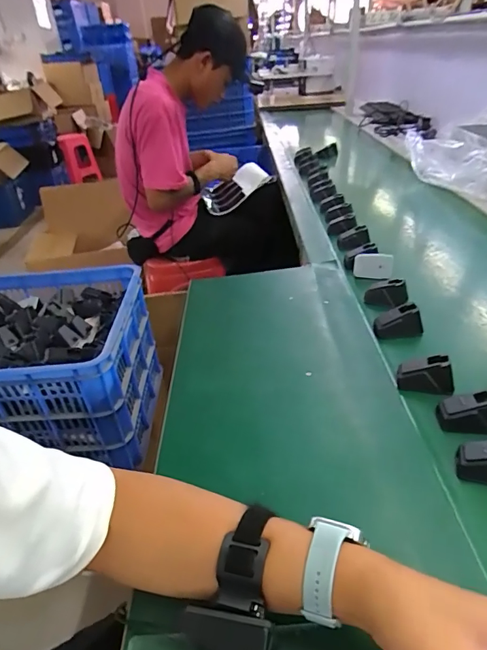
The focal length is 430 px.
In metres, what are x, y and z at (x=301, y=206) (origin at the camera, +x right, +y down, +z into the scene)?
(0.155, -0.313, 1.202)

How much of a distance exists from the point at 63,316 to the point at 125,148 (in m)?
0.809

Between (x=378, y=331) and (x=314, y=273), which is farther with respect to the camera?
(x=314, y=273)

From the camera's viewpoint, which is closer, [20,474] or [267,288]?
[20,474]

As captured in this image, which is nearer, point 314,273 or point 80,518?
point 80,518

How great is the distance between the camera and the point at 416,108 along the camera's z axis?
237.5 centimetres

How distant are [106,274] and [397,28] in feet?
7.504

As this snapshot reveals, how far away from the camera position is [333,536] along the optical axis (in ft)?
0.951

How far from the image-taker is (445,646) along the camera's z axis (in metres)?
0.209

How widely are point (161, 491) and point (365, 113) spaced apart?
2.405 metres

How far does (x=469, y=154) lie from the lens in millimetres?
1224

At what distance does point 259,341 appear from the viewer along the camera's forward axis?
669 mm

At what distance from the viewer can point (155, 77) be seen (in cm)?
145.3

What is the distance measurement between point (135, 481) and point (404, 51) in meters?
2.745

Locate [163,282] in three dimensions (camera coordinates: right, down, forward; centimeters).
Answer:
(-31.2, -15.4, 168.4)

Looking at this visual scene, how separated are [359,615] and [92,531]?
0.661 ft

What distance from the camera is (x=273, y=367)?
604mm

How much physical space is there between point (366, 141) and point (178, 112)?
1.002m

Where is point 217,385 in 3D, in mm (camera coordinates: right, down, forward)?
(-37, 86, 588)

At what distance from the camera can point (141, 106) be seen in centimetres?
137.4

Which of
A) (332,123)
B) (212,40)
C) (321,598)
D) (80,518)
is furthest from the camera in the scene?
(332,123)

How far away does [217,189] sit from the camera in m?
1.698

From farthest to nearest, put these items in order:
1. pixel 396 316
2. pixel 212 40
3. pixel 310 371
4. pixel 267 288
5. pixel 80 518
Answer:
pixel 212 40, pixel 267 288, pixel 396 316, pixel 310 371, pixel 80 518
